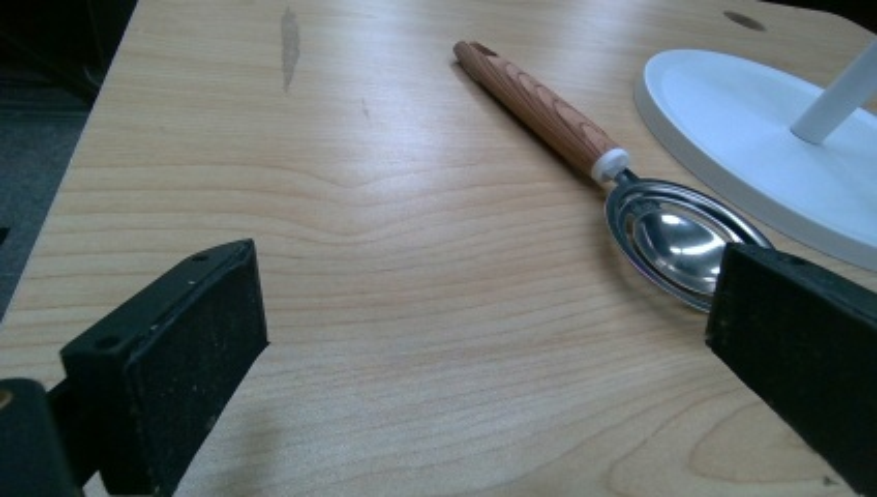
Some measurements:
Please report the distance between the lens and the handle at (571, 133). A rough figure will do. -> About 20 centimetres
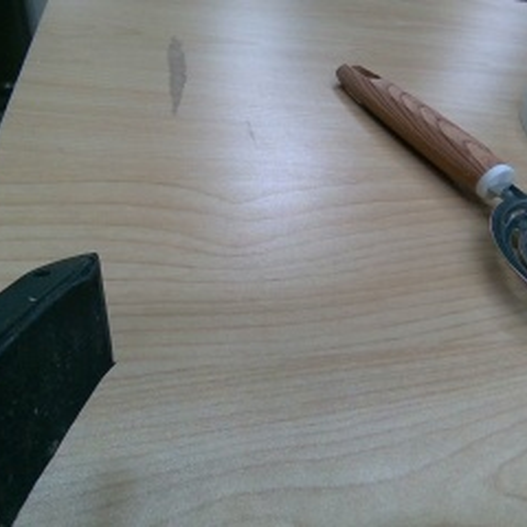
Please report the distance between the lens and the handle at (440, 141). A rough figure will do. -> About 22 centimetres
